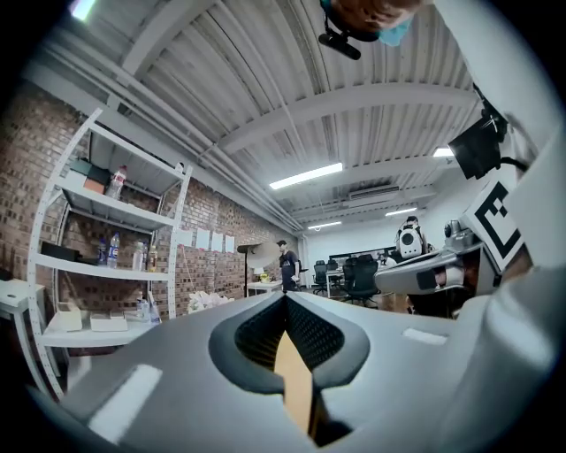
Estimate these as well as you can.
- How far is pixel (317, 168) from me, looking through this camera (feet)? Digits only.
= 5.8
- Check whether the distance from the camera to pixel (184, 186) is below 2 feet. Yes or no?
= no
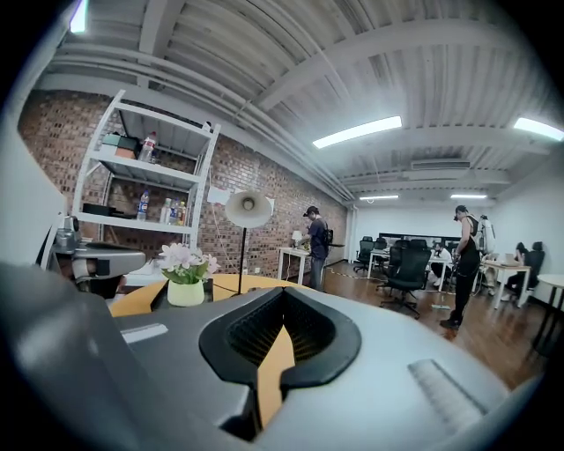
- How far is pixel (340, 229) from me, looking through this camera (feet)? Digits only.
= 15.9
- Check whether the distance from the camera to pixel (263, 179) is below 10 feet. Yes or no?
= yes
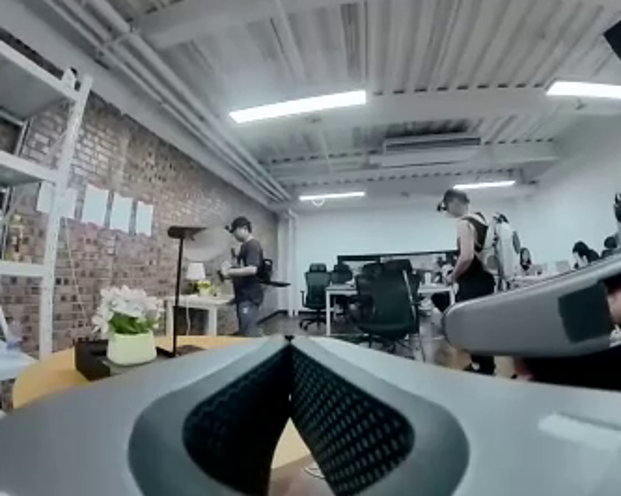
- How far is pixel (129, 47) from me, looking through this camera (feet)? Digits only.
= 4.7
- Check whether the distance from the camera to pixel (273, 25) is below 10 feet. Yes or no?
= yes
